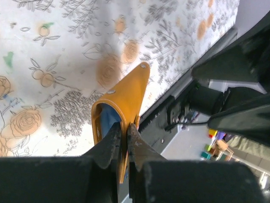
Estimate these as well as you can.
The card holder at (126, 95) is how far from the camera (cm)? Round it.

It's 14 centimeters away.

Looking at this photo, is point (199, 135) farther from the camera than point (141, 116)? Write 1 for yes and 0 for no.

1

If I'm looking through this camera, how far away is point (2, 104) (cm)? Round it.

Close to 14 centimeters.

Report the depth value at point (60, 53). In cm, please. Round it.

Maybe 16 centimeters.

How far apart are point (170, 106) and the card holder at (126, 95) in real space, point to point (cm)? Round it.

It comes to 25 centimeters.

